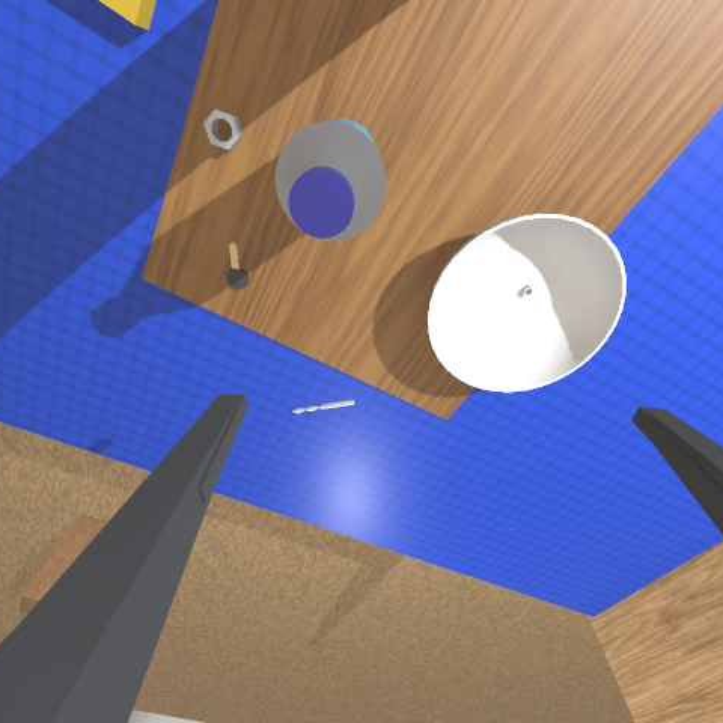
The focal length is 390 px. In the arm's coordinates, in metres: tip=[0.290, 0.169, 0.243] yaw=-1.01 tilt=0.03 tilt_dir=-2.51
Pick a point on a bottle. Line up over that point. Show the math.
Bottle: at (324, 187)
Where the gripper would land: (388, 202)
Offset right in the image ≈ -0.041 m
Offset up in the image ≈ 0.040 m
Image right, in the arm's axes = (cos(yaw), sin(yaw)) = (cos(-1.01), sin(-1.01)) = (0.532, -0.847)
Image up, in the arm's axes = (-sin(yaw), cos(yaw)) = (0.847, 0.532)
Move = offset right × image right + offset up × image up = -0.041 × (0.532, -0.847) + 0.040 × (0.847, 0.532) = (0.012, 0.056) m
Goal = tip + move = (0.290, 0.169) + (0.012, 0.056) = (0.302, 0.225) m
Distance to move = √(0.012² + 0.056²) = 0.057 m
Lined up to begin with (within 0.02 m)? 0.057 ≥ 0.02, so no
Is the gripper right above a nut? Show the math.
Nut: at (214, 134)
Where the gripper would land: (388, 202)
Offset right in the image ≈ -0.149 m
Offset up in the image ≈ 0.050 m
Image right, in the arm's axes = (cos(yaw), sin(yaw)) = (cos(-1.01), sin(-1.01)) = (0.532, -0.847)
Image up, in the arm's axes = (-sin(yaw), cos(yaw)) = (0.847, 0.532)
Move = offset right × image right + offset up × image up = -0.149 × (0.532, -0.847) + 0.050 × (0.847, 0.532) = (-0.037, 0.153) m
Goal = tip + move = (0.290, 0.169) + (-0.037, 0.153) = (0.253, 0.322) m
Distance to move = √((-0.037)² + 0.153²) = 0.157 m
Lined up (within 0.02 m)? 0.157 ≥ 0.02, so no
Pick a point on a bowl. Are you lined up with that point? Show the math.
Bowl: at (517, 324)
Where the gripper would land: (388, 202)
Offset right in the image ≈ 0.149 m
Offset up in the image ≈ -0.118 m
Image right, in the arm's axes = (cos(yaw), sin(yaw)) = (cos(-1.01), sin(-1.01)) = (0.532, -0.847)
Image up, in the arm's axes = (-sin(yaw), cos(yaw)) = (0.847, 0.532)
Move = offset right × image right + offset up × image up = 0.149 × (0.532, -0.847) + (-0.118) × (0.847, 0.532) = (-0.021, -0.189) m
Goal = tip + move = (0.290, 0.169) + (-0.021, -0.189) = (0.269, -0.020) m
Distance to move = √((-0.021)² + (-0.189)²) = 0.190 m
Lined up (within 0.02 m)? 0.190 ≥ 0.02, so no
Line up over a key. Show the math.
Key: at (235, 270)
Where the gripper would land: (388, 202)
Offset right in the image ≈ -0.150 m
Offset up in the image ≈ -0.069 m
Image right, in the arm's axes = (cos(yaw), sin(yaw)) = (cos(-1.01), sin(-1.01)) = (0.532, -0.847)
Image up, in the arm's axes = (-sin(yaw), cos(yaw)) = (0.847, 0.532)
Move = offset right × image right + offset up × image up = -0.150 × (0.532, -0.847) + (-0.069) × (0.847, 0.532) = (-0.138, 0.090) m
Goal = tip + move = (0.290, 0.169) + (-0.138, 0.090) = (0.152, 0.259) m
Distance to move = √((-0.138)² + 0.090²) = 0.165 m
Lined up to begin with (within 0.02 m)? 0.165 ≥ 0.02, so no
